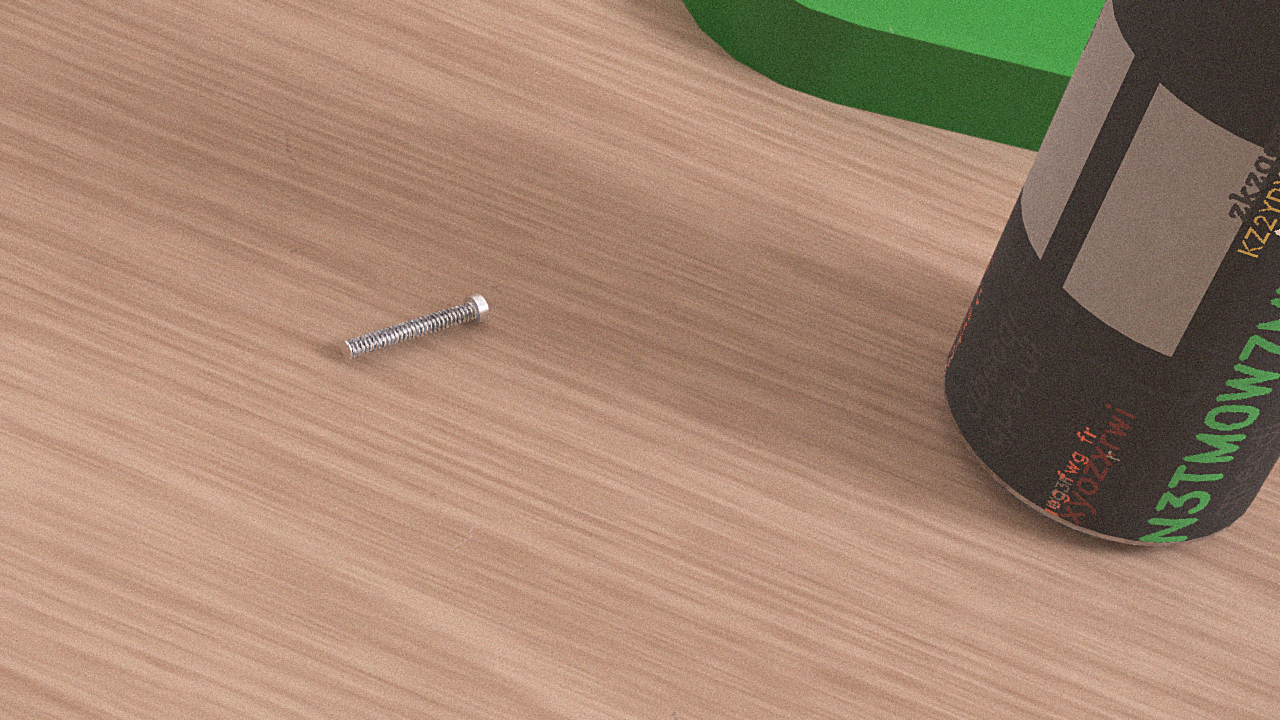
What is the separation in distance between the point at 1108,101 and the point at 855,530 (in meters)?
0.07

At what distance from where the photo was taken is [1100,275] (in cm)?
34.9

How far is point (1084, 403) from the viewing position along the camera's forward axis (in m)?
0.36

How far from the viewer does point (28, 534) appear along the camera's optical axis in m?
0.33

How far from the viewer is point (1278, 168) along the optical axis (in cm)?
32.6

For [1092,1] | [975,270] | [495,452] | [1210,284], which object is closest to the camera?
[1210,284]

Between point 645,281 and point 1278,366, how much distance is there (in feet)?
0.34

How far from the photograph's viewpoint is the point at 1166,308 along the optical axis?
0.34 meters

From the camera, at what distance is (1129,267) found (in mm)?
345

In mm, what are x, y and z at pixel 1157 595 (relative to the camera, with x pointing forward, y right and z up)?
(374, 79, -36)

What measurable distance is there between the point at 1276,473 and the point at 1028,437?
0.182ft

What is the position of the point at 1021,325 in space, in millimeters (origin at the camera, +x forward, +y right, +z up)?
(365, 56, 5)

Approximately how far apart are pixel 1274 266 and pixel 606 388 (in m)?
0.10

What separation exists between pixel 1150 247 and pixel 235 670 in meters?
0.14

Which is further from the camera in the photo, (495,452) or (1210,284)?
(495,452)

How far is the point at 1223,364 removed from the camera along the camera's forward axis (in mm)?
349

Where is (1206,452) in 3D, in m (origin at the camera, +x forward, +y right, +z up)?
(0.362, 0.083, -0.014)

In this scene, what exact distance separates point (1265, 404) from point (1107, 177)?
4.3 centimetres

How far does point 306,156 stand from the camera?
0.40 m

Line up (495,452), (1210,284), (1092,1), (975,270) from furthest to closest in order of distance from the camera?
1. (1092,1)
2. (975,270)
3. (495,452)
4. (1210,284)

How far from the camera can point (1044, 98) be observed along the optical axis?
443mm

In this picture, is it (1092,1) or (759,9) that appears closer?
(759,9)
